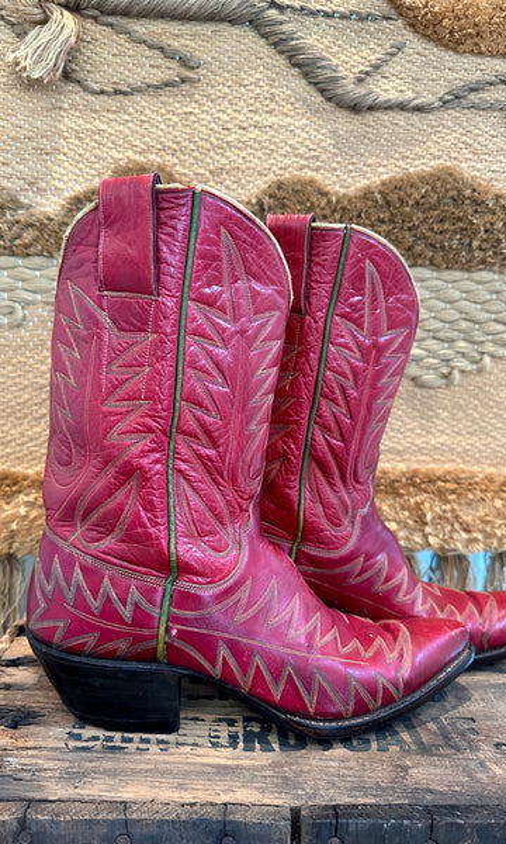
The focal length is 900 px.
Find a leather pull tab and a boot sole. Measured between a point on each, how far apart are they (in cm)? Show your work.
Leather pull tab: pixel (128, 235), depth: about 54.3 cm
Boot sole: pixel (163, 682), depth: about 58.0 cm
Offset in the image plane: about 28.0 cm
Depth offset = 58.0 - 54.3 = 3.7 cm
Distance = sqrt(offset in the image plane^2 + depth offset^2) = sqrt(28.0^2 + 3.7^2) = 28.2 cm
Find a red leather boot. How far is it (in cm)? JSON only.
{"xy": [189, 488], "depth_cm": 58.0}
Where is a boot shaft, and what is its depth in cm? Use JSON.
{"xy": [162, 377], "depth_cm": 56.1}
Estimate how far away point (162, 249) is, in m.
0.546
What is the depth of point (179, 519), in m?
0.577
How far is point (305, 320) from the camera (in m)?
0.671
